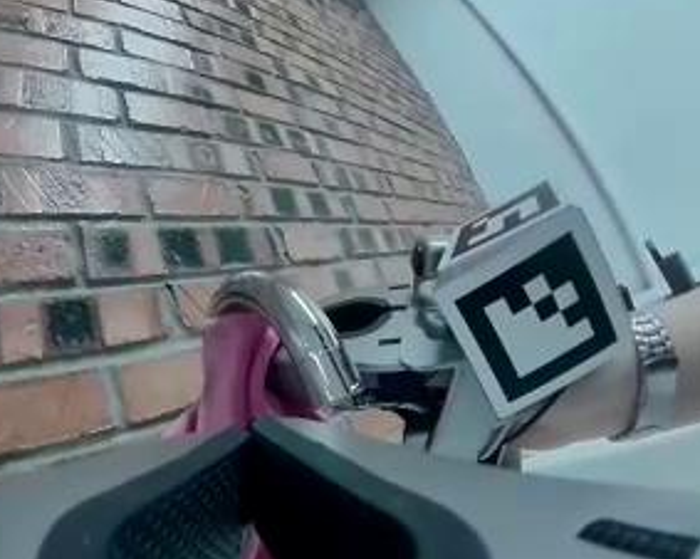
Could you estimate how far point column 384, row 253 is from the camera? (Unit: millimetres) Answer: around 659 millimetres
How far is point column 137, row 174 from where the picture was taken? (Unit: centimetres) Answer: around 32.2 centimetres
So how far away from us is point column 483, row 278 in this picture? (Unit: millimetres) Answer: around 142 millimetres
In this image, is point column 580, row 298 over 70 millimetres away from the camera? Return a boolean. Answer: true
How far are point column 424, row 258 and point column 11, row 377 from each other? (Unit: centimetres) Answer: around 28.1 centimetres
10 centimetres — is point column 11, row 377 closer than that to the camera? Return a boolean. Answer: false
